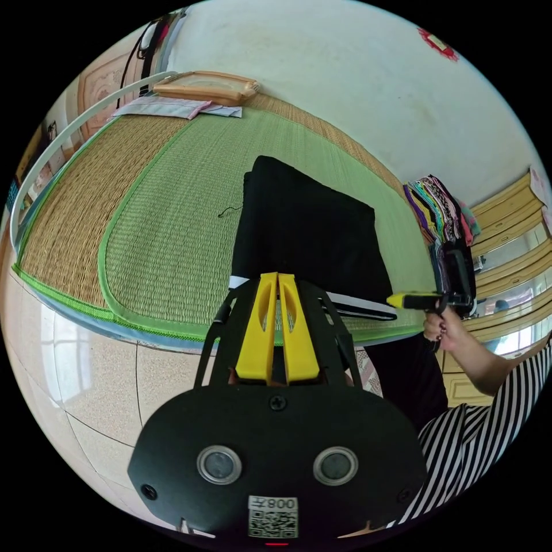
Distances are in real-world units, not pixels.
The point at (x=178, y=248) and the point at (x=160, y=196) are 0.10 m apart.
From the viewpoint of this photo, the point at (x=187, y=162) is 0.23 m away.
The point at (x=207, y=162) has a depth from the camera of 0.24 m.
